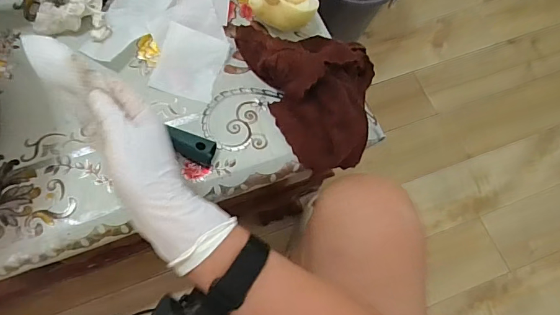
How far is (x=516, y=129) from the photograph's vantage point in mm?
959

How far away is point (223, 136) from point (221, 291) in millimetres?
189

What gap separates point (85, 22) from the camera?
0.472 metres

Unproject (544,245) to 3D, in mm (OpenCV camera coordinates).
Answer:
(530, 179, 893)

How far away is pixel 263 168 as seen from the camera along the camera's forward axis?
1.474 ft

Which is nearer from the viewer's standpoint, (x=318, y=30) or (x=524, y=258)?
(x=318, y=30)

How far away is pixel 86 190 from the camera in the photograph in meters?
0.409

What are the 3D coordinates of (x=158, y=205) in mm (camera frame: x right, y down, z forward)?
(-94, 37, 310)

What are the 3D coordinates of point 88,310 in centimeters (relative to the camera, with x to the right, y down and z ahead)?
(-37.1, 29.8, 76.2)

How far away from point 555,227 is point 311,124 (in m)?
0.700

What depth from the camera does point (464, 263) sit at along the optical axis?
0.859 m

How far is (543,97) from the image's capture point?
97.6 centimetres

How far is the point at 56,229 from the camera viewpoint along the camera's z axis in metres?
0.393

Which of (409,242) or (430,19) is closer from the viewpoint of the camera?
(409,242)

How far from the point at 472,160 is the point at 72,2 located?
847 millimetres

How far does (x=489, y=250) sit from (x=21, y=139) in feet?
2.820

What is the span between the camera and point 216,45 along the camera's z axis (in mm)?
481

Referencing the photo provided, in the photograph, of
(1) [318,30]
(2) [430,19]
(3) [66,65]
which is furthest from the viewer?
(2) [430,19]

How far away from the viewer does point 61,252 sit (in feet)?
1.321

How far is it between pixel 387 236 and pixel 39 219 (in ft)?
1.102

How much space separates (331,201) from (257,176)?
9.4 centimetres

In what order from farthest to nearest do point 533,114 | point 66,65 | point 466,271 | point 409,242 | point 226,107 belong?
1. point 533,114
2. point 466,271
3. point 226,107
4. point 409,242
5. point 66,65
